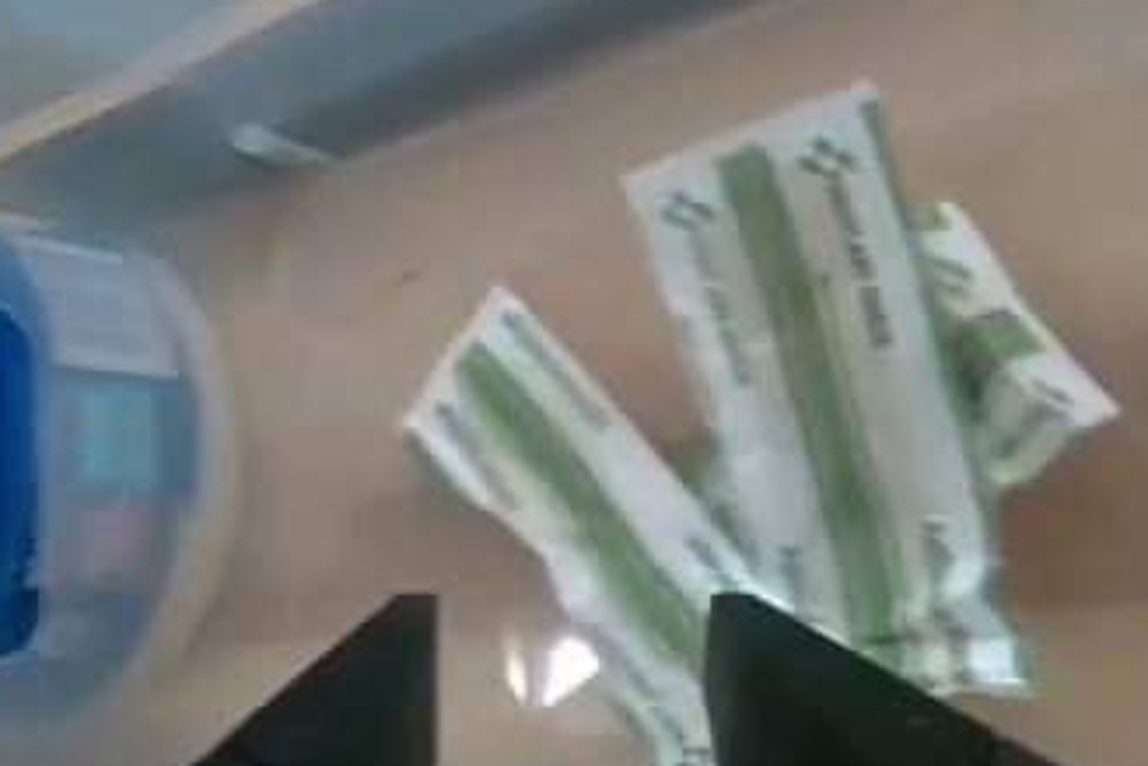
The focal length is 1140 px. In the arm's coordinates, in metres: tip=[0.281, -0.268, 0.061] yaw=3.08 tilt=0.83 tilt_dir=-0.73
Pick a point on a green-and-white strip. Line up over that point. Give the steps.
Green-and-white strip: pixel (516, 424)
Going straight down, the gripper lands at: (844, 616)
Offset right in the picture ≈ -0.051 m
Offset up in the picture ≈ 0.029 m
Picture right, in the arm's axes = (cos(yaw), sin(yaw)) = (cos(3.08), sin(3.08)) = (-0.998, 0.062)
Picture up, in the arm's axes = (-sin(yaw), cos(yaw)) = (-0.062, -0.998)
Move = offset right × picture right + offset up × picture up = -0.051 × (-0.998, 0.062) + 0.029 × (-0.062, -0.998) = (0.049, -0.032) m
Goal = tip + move = (0.281, -0.268) + (0.049, -0.032) = (0.330, -0.300) m
Distance to move = √(0.049² + (-0.032)²) = 0.059 m
Already lined up (within 0.02 m)? 0.059 ≥ 0.02, so no
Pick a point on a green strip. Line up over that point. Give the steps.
Green strip: pixel (827, 410)
Going straight down, the gripper lands at: (844, 616)
Offset right in the picture ≈ 0.001 m
Offset up in the picture ≈ 0.027 m
Picture right, in the arm's axes = (cos(yaw), sin(yaw)) = (cos(3.08), sin(3.08)) = (-0.998, 0.062)
Picture up, in the arm's axes = (-sin(yaw), cos(yaw)) = (-0.062, -0.998)
Move = offset right × picture right + offset up × picture up = 0.001 × (-0.998, 0.062) + 0.027 × (-0.062, -0.998) = (-0.003, -0.027) m
Goal = tip + move = (0.281, -0.268) + (-0.003, -0.027) = (0.278, -0.295) m
Distance to move = √((-0.003)² + (-0.027)²) = 0.027 m
Already lined up (within 0.02 m)? 0.027 ≥ 0.02, so no
